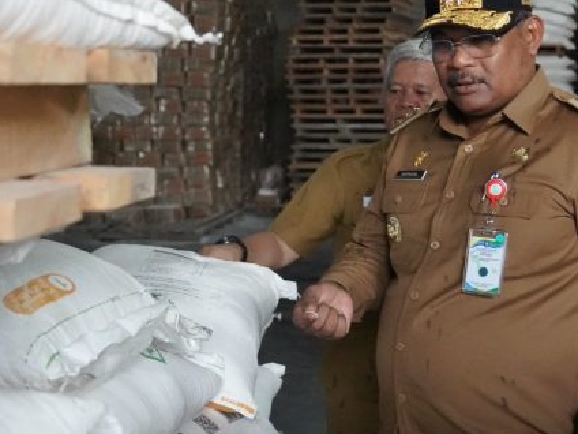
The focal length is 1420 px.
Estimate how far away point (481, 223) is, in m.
1.99
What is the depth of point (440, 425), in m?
1.98
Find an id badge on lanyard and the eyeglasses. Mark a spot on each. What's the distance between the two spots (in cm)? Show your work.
Id badge on lanyard: at (487, 247), depth ≈ 197.7 cm
Eyeglasses: at (469, 42), depth ≈ 206.1 cm
Difference across the image ≈ 29.3 cm
Depth difference = 206.1 − 197.7 = 8.4 cm
Total distance = √(difference across the image² + depth difference²) = √(29.3² + 8.4²) = 30.5 cm
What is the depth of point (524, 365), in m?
1.94
